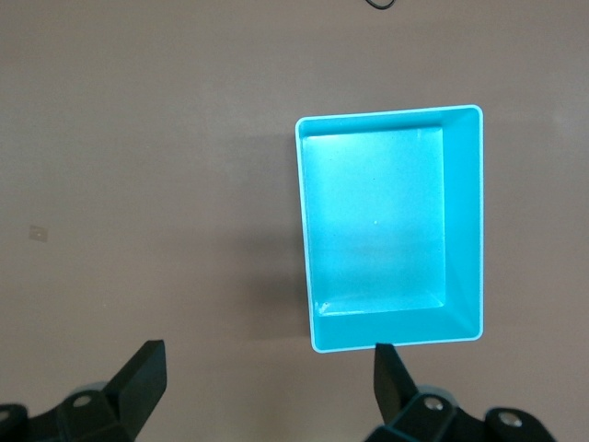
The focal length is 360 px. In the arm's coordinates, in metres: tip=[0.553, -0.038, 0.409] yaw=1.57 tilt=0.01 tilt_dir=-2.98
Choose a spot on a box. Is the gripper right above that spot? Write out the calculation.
Box: at (465, 221)
Where the gripper would land: (287, 231)
Offset right in the picture ≈ 0.254 m
Offset up in the picture ≈ 0.020 m
Picture right, in the arm's axes = (cos(yaw), sin(yaw)) = (cos(1.57), sin(1.57)) = (0.001, 1.000)
Picture up, in the arm's axes = (-sin(yaw), cos(yaw)) = (-1.000, 0.001)
Move = offset right · picture right + offset up · picture up = 0.254 · (0.001, 1.000) + 0.020 · (-1.000, 0.001) = (-0.020, 0.254) m
Target = tip + move = (0.553, -0.038) + (-0.020, 0.254) = (0.533, 0.216) m
Distance to move = √((-0.020)² + 0.254²) = 0.255 m
Lined up (within 0.02 m)? 0.255 ≥ 0.02, so no
